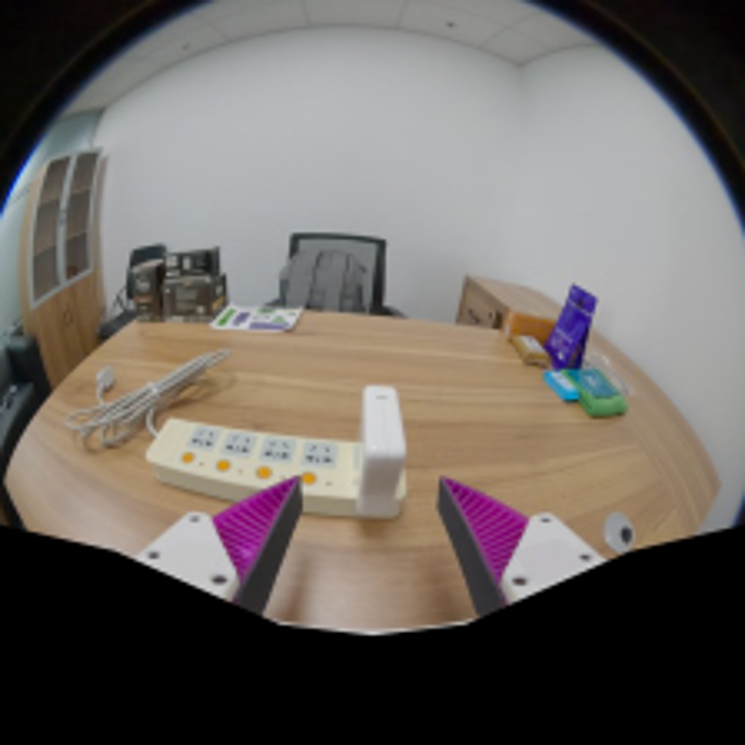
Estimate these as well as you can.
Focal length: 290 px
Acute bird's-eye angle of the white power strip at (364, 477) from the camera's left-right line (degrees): 3°
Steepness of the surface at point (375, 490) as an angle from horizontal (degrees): 87°
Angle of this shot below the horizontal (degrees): 31°
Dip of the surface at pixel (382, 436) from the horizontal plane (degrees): 1°
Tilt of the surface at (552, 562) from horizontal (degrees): 32°
